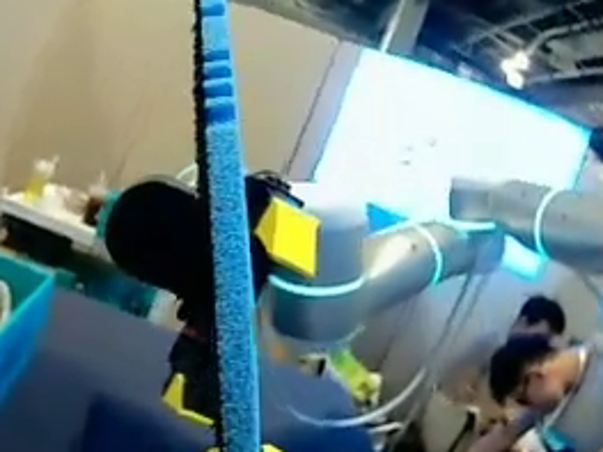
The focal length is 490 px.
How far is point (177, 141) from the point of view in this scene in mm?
2356

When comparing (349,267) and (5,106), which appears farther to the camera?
(5,106)

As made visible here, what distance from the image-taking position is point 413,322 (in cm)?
225.0

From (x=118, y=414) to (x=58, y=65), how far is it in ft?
7.608

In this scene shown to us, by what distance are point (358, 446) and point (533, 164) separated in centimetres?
136.7

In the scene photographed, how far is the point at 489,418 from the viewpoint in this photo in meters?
1.771

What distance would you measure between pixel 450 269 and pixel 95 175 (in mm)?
2169

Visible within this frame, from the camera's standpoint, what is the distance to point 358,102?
210.0 cm

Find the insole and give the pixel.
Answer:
[221, 230]

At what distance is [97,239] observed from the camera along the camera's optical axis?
1650mm

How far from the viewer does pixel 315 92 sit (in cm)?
230.8

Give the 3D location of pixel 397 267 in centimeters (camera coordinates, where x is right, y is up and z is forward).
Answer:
(12.0, -5.0, 59.6)

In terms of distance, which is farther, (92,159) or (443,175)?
(92,159)

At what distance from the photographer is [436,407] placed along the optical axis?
1.975 meters

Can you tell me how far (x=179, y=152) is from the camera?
2.362 m

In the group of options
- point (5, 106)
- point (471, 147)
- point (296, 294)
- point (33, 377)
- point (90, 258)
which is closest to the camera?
point (296, 294)

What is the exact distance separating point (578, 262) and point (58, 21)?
8.943 ft

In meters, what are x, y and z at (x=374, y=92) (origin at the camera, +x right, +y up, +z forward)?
(0.328, 0.583, 2.063)
